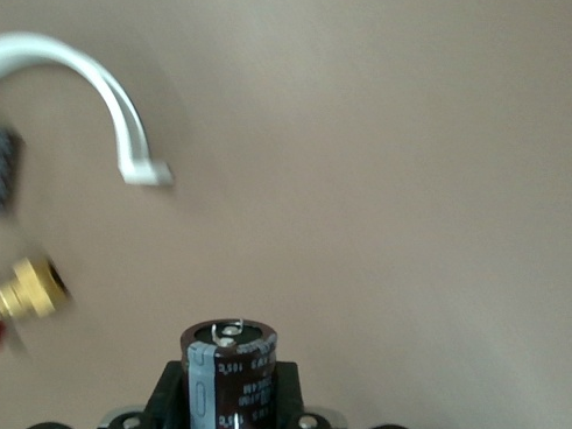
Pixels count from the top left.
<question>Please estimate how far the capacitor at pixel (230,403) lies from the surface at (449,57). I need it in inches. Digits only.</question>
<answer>10.1</answer>
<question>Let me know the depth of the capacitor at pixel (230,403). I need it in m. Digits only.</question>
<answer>0.128</answer>
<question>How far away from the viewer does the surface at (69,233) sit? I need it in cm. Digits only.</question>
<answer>33.4</answer>
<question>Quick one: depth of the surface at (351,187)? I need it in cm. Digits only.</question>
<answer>31.0</answer>
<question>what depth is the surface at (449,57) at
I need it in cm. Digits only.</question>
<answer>29.6</answer>
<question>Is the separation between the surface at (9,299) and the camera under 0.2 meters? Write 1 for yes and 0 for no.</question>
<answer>0</answer>
